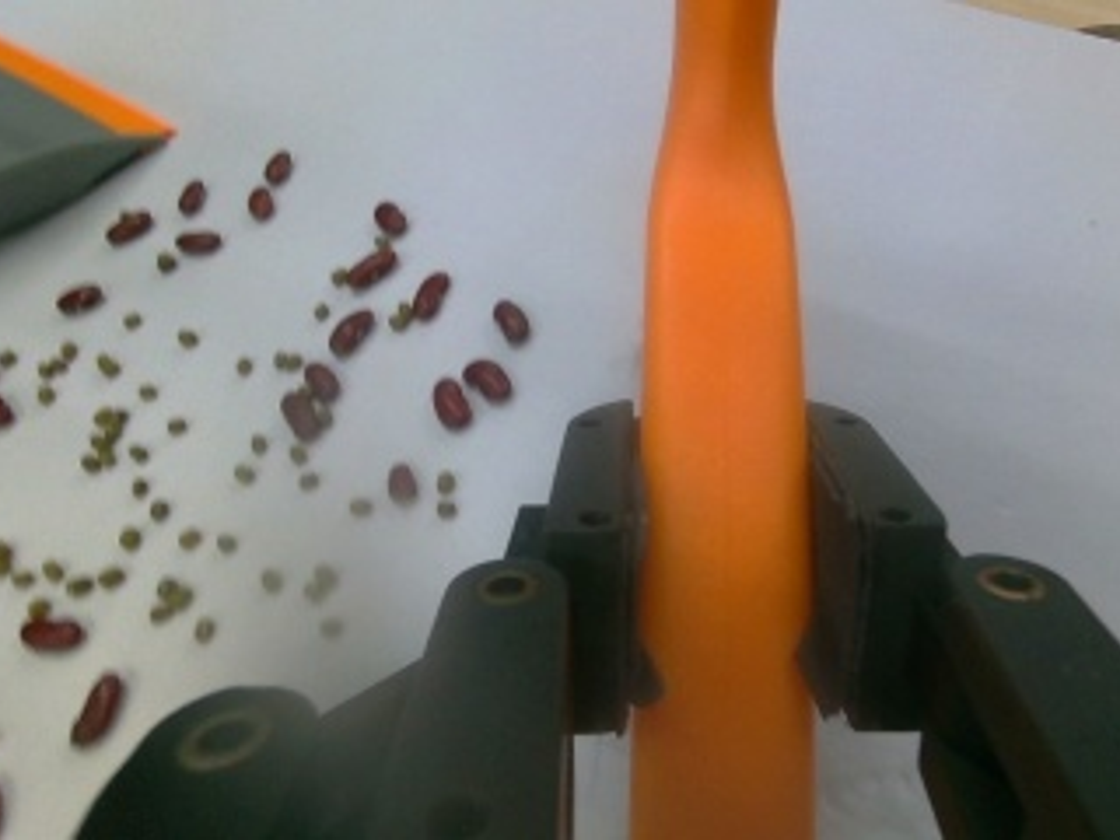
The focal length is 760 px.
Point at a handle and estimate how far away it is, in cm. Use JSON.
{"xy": [719, 435], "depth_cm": 8.9}
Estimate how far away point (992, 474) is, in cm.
17.6
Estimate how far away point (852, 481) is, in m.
0.08
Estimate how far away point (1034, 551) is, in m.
0.17
